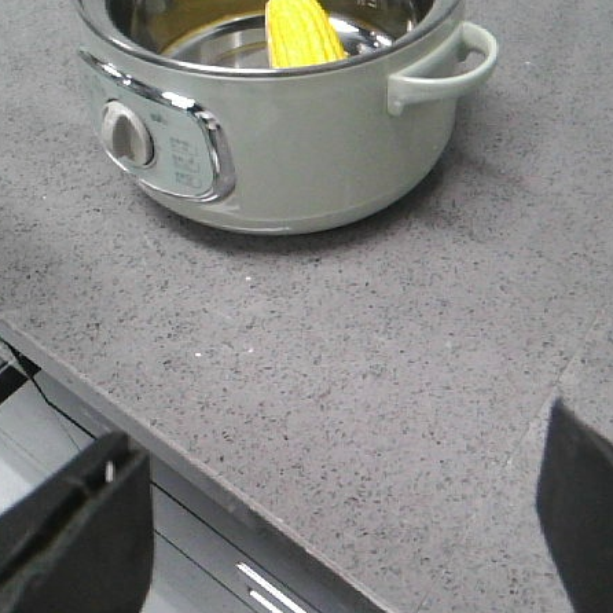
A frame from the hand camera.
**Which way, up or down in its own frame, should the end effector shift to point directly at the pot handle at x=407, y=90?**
Up.

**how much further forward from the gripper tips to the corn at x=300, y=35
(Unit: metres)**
0.369 metres.

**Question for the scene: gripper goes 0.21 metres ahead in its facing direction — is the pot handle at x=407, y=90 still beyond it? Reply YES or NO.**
YES.

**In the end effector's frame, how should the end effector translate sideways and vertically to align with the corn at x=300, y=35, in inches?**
Left 0.9 inches, then up 2.8 inches.

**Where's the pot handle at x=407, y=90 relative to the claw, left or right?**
Right.

